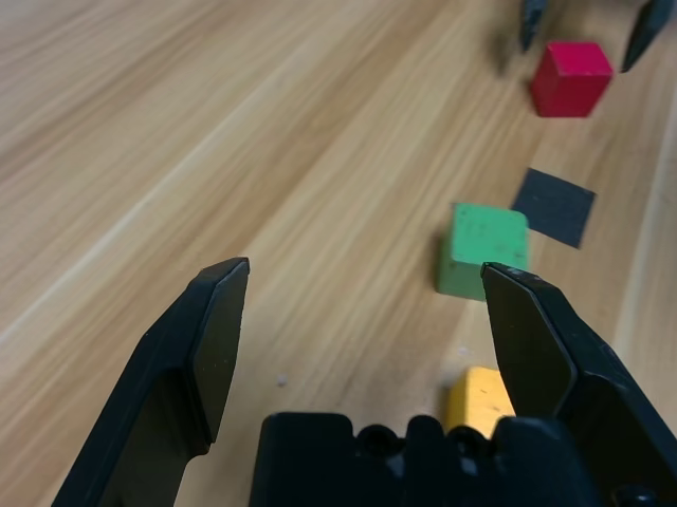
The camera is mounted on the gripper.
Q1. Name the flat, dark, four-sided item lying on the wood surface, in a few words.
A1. A dark square patch

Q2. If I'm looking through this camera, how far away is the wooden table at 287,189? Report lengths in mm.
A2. 295 mm

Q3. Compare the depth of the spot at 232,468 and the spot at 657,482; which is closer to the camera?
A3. the spot at 657,482

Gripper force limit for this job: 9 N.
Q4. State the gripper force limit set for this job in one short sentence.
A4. The gripper force limit is 9 N.

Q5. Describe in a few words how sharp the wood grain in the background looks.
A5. Soft and slightly blurry

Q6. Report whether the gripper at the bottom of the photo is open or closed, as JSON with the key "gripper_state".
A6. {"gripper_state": "open"}

